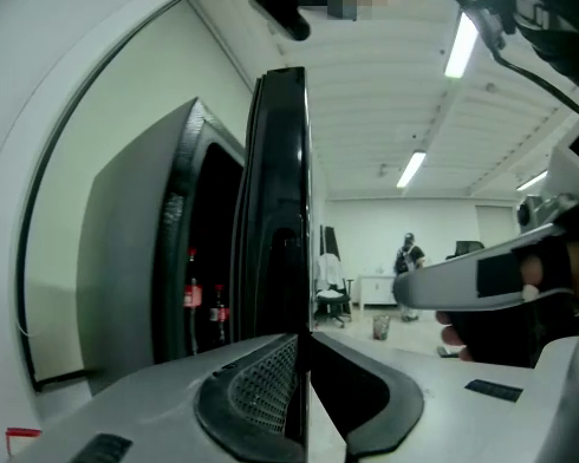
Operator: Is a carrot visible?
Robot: no
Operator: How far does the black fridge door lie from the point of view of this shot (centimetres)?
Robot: 11
